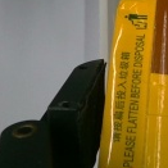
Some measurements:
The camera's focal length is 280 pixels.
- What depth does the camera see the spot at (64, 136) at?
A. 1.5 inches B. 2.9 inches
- B
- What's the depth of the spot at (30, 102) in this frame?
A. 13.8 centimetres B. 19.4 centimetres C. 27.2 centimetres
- B
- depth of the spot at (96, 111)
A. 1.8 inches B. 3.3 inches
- B
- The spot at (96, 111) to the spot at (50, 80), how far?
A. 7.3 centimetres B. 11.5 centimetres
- B
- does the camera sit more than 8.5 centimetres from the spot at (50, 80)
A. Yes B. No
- A
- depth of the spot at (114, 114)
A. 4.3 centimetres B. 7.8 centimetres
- B
